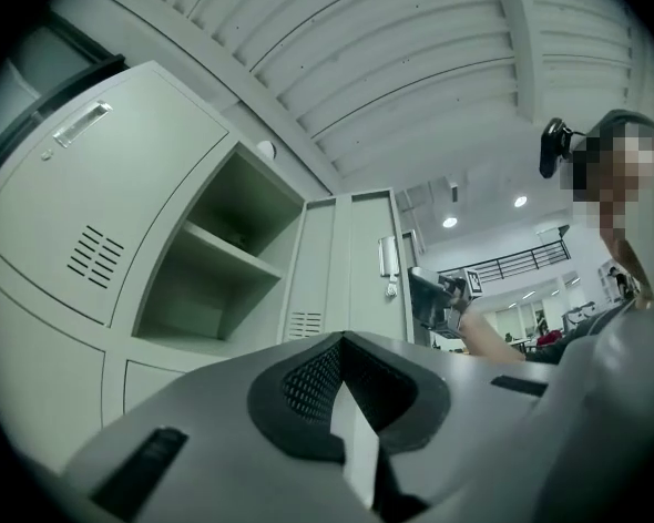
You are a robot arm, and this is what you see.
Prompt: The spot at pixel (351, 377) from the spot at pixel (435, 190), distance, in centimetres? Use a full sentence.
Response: The distance of the spot at pixel (351, 377) from the spot at pixel (435, 190) is about 539 cm.

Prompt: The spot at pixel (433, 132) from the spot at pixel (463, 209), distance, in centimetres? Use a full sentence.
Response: The distance of the spot at pixel (433, 132) from the spot at pixel (463, 209) is about 485 cm.

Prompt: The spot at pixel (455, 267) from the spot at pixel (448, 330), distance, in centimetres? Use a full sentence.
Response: The distance of the spot at pixel (455, 267) from the spot at pixel (448, 330) is about 638 cm.

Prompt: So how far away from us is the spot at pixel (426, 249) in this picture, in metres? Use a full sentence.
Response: The depth of the spot at pixel (426, 249) is 6.01 m.

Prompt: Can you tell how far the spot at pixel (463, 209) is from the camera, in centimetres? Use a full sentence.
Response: Along the camera's viewing axis, the spot at pixel (463, 209) is 433 cm out.

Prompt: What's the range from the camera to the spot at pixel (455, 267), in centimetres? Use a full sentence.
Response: Along the camera's viewing axis, the spot at pixel (455, 267) is 503 cm out.

